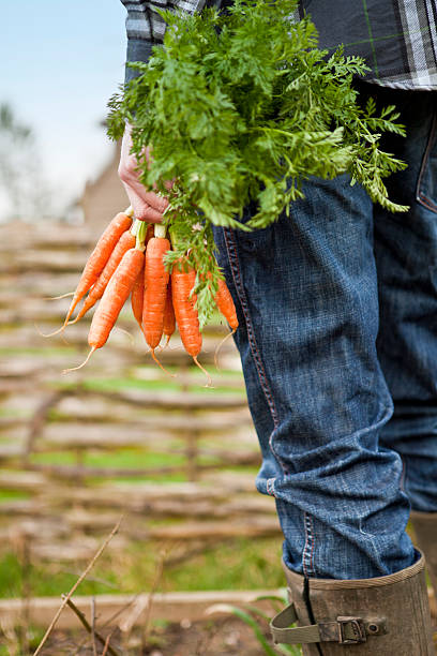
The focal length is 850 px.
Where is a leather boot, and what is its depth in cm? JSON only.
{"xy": [358, 616], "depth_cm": 78.6}
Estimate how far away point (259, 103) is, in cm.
69.2
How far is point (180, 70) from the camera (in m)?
0.662
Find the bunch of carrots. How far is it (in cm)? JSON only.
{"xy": [146, 287], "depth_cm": 86.1}
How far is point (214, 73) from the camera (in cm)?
68.2
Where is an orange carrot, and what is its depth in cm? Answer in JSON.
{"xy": [99, 259], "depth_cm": 90.3}
